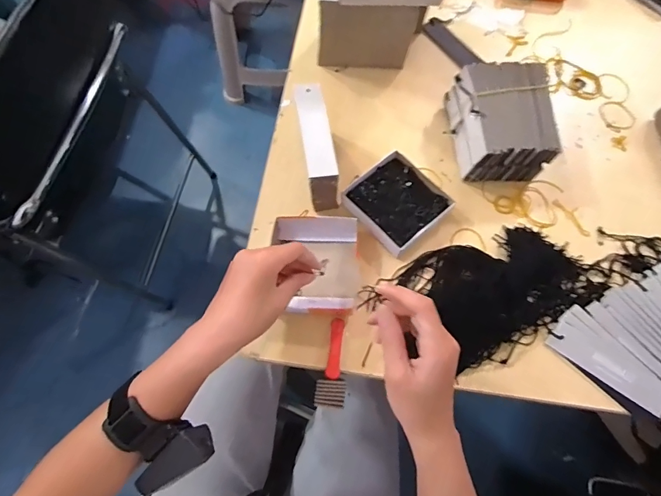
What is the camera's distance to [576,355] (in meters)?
0.43

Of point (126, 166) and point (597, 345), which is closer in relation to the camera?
point (597, 345)

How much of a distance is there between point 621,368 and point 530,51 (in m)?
0.46

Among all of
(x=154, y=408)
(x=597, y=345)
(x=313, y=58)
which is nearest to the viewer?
(x=154, y=408)

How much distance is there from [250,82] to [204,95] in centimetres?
17.7

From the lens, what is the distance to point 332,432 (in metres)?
0.60

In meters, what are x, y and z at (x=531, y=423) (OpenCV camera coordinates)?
(0.564, 0.491, 1.123)

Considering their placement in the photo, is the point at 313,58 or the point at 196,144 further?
the point at 196,144

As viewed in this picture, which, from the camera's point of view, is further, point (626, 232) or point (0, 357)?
point (0, 357)

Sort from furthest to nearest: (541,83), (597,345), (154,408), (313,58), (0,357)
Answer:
1. (0,357)
2. (313,58)
3. (541,83)
4. (597,345)
5. (154,408)

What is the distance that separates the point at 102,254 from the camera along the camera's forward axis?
1258 mm

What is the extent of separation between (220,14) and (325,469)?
3.860 ft

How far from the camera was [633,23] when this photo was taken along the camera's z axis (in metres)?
0.63

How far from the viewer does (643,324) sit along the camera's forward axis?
1.445 ft

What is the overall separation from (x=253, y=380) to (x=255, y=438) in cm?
8.7

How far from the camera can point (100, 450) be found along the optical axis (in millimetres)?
357

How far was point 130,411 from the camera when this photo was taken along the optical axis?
34.0 centimetres

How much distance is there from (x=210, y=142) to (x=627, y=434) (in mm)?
1518

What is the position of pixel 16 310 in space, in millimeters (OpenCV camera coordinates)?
(-910, 180, 1161)

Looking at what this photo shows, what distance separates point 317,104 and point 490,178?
9.49 inches

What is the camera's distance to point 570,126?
22.00 inches

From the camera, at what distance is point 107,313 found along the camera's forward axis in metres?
1.24

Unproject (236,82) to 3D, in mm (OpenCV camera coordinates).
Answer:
(-320, -565, 1371)
